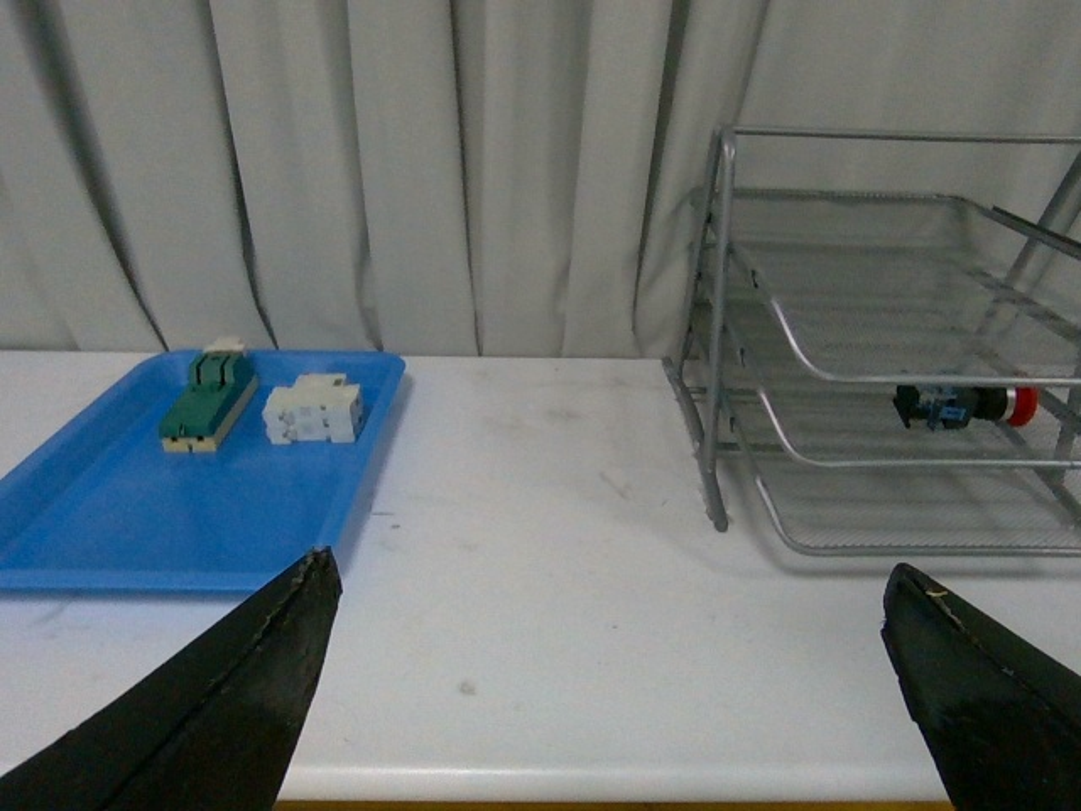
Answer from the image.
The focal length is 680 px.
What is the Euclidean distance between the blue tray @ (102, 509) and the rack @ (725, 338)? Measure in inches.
The distance is about 19.9 inches.
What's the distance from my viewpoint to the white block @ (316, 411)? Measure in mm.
Estimated at 591 millimeters.
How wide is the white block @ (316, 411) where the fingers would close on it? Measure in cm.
Around 8.4 centimeters across.
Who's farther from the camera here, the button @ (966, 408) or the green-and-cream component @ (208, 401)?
That would be the green-and-cream component.
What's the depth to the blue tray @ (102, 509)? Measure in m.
The camera is 0.523 meters from the blue tray @ (102, 509).
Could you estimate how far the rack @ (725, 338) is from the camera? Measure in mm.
526 millimeters, roughly.
